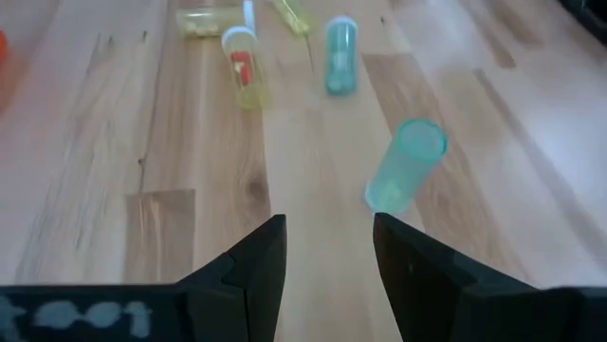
- Tell me if the gripper is on the right or left side of the pale teal bottle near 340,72 as shown in the photo.
- Left
- is the white cap near 234,29 sitting to the left of the fingers? Return a boolean.
- True
